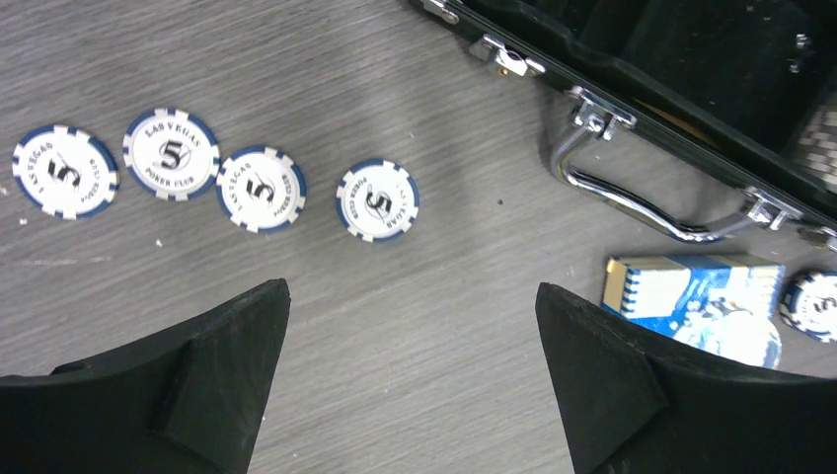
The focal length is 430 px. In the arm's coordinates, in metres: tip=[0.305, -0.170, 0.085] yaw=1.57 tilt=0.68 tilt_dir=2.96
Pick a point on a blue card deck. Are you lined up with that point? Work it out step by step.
Blue card deck: pixel (697, 302)
Where the gripper would land if lowered straight down: (391, 246)
Error right in the picture ~ 0.161 m
Error up in the picture ~ -0.031 m
Picture right, in the arm's axes = (cos(yaw), sin(yaw)) = (cos(1.57), sin(1.57)) = (0.001, 1.000)
Picture up, in the arm's axes = (-sin(yaw), cos(yaw)) = (-1.000, 0.001)
Move = error right * picture right + error up * picture up = 0.161 * (0.001, 1.000) + (-0.031) * (-1.000, 0.001) = (0.031, 0.161) m
New position = tip + move = (0.305, -0.170) + (0.031, 0.161) = (0.336, -0.009) m
Distance to move = sqrt(0.031**2 + 0.161**2) = 0.164 m
Lined up (within 0.02 m)? 0.164 >= 0.02, so no
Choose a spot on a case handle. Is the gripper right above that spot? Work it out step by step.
Case handle: pixel (642, 202)
Where the gripper would land if lowered straight down: (391, 246)
Error right in the picture ~ 0.128 m
Error up in the picture ~ 0.022 m
Picture right, in the arm's axes = (cos(yaw), sin(yaw)) = (cos(1.57), sin(1.57)) = (0.001, 1.000)
Picture up, in the arm's axes = (-sin(yaw), cos(yaw)) = (-1.000, 0.001)
Move = error right * picture right + error up * picture up = 0.128 * (0.001, 1.000) + 0.022 * (-1.000, 0.001) = (-0.022, 0.128) m
New position = tip + move = (0.305, -0.170) + (-0.022, 0.128) = (0.283, -0.042) m
Distance to move = sqrt((-0.022)**2 + 0.128**2) = 0.130 m
Lined up (within 0.02 m)? 0.130 >= 0.02, so no
